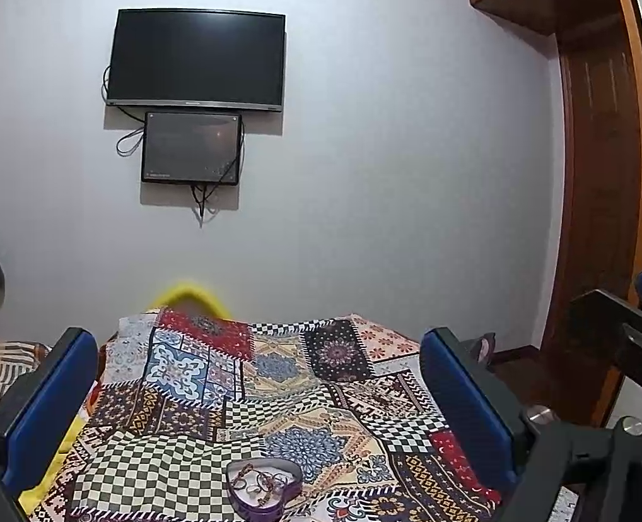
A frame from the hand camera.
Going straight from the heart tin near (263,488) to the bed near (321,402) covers 10 in.
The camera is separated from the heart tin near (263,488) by 17 in.
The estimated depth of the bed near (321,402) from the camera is 27 in.
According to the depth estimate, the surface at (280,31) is 56 in from the camera.
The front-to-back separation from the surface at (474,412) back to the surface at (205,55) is 50 in.
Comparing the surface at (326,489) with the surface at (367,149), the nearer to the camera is the surface at (326,489).
